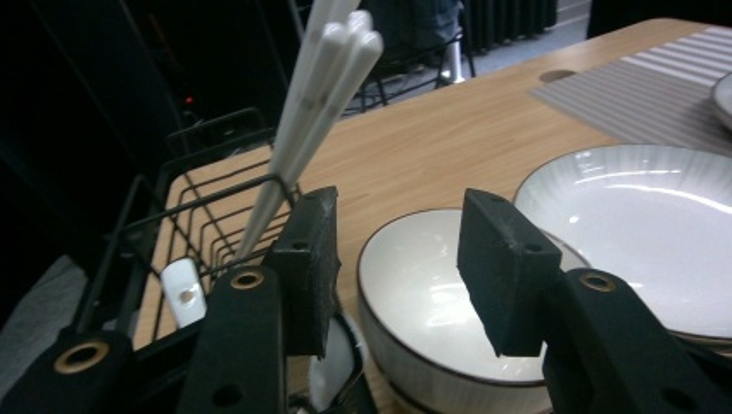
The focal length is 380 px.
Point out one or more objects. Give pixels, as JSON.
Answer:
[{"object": "wire basket", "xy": [199, 214]}]

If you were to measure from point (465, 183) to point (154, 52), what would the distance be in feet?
5.686

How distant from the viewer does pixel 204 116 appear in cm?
182.5

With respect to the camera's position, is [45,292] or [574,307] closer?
[574,307]

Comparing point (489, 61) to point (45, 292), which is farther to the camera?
point (489, 61)

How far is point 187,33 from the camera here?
5.607 feet

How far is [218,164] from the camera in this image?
530mm

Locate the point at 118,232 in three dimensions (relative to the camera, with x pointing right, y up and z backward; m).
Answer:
(-0.113, -0.011, -0.169)

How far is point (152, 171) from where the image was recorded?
4.492 ft

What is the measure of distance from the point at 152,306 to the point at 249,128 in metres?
1.732

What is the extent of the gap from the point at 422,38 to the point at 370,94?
0.840 m

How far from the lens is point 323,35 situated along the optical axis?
112 millimetres

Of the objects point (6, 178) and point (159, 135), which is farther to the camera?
point (159, 135)

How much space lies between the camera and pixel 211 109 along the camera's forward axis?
1891 millimetres

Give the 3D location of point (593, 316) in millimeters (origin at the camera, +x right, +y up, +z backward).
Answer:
(37, -18, -60)

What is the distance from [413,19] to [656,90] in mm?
984

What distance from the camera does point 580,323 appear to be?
0.062 metres

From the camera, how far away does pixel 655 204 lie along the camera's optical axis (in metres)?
0.287
